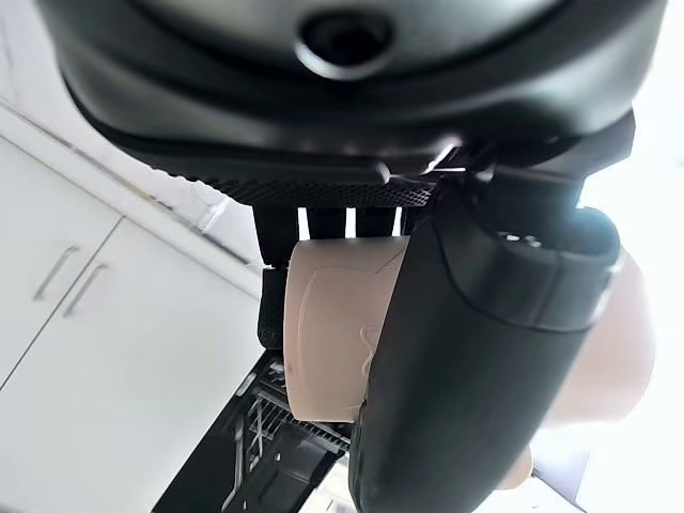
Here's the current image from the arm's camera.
Query: Depth estimate for the point at (399, 386), please.
Result: 76 millimetres
Query: How much depth separates the point at (153, 141) from the point at (296, 457)?
Result: 503 millimetres
Query: What depth does the camera see the point at (112, 312) at?
Result: 730 millimetres
